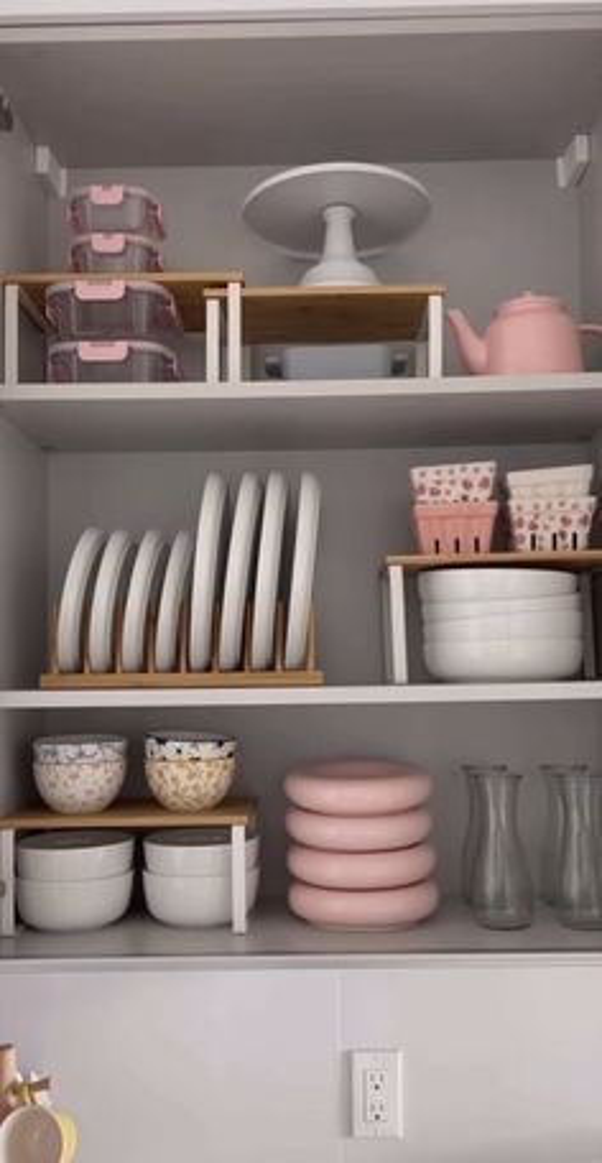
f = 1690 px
[request] Which is the longer object end to end, the bamboo shelf organizer at [182, 664] or the white plate at [269, 572]?
[reply] the bamboo shelf organizer
[request] How far are the white plate at [269, 572] and the white cake stand at [337, 215] from each other, in m? Round it.
[reply] 0.5 metres
[request] What is the real-world size of the white cake stand at its longest, in m? Round it.
[reply] 0.3 metres
[request] What is the length of the white ceramic dish at [238, 572] at its widest or tallest, whichever is longer, in m? Round it.
[reply] 0.3 metres
